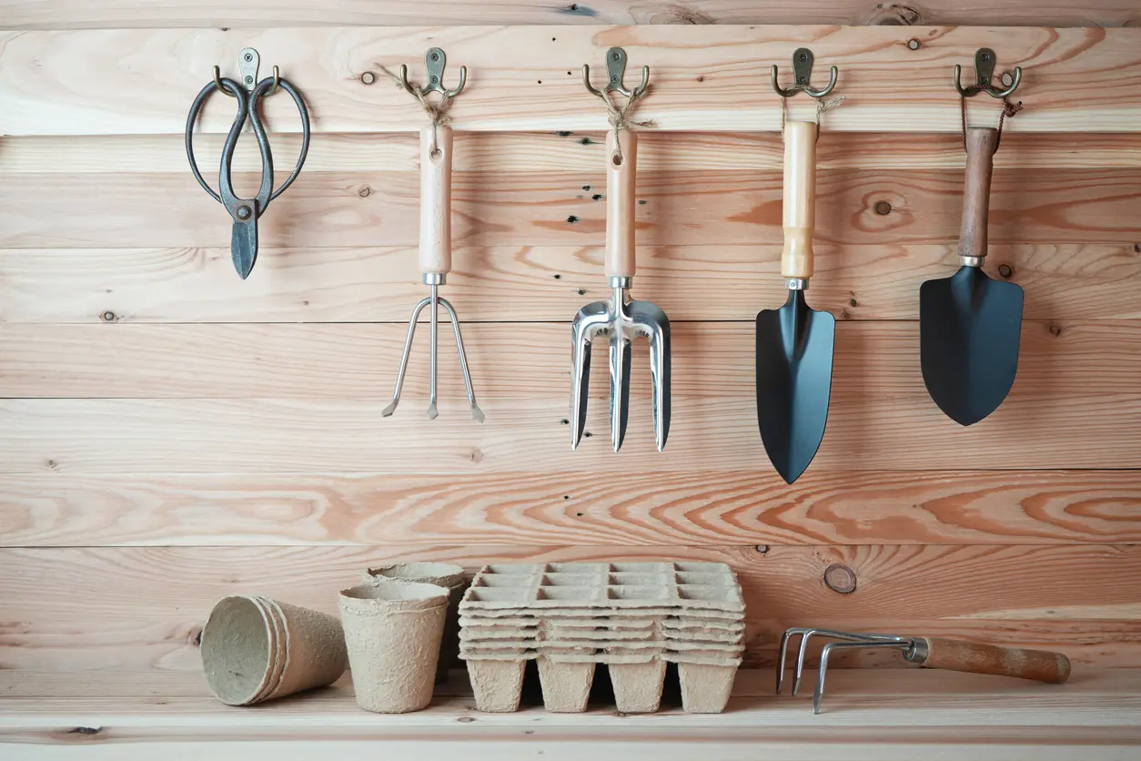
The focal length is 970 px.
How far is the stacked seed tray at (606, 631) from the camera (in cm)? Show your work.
Edge pixels: (459, 638), (744, 638)
Physical span across the line of sight: about 29.9 cm
Span in pixels = 744 - 459 = 285 px
Distance from the camera = focal length * physical span / span in pixels = 970 * 29.9 / 285 = 101.8 cm
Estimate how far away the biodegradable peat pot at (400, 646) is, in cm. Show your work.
Edge pixels: (394, 579), (394, 714)
Physical span across the line of sight: about 14.1 cm
Span in pixels = 714 - 579 = 135 px
Distance from the camera = focal length * physical span / span in pixels = 970 * 14.1 / 135 = 101.3 cm
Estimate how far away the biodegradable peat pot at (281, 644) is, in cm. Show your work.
Edge pixels: (199, 652), (347, 653)
Physical span across the line of sight: about 16.4 cm
Span in pixels = sqrt((347 - 199)^2 + (653 - 652)^2) = 148 px
Distance from the camera = focal length * physical span / span in pixels = 970 * 16.4 / 148 = 107.5 cm
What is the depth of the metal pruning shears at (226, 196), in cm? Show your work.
Edge pixels: (252, 48), (242, 278)
Physical span across the line of sight: about 26.8 cm
Span in pixels = sqrt((252 - 242)^2 + (278 - 48)^2) = 230 px
Distance from the camera = focal length * physical span / span in pixels = 970 * 26.8 / 230 = 113.0 cm
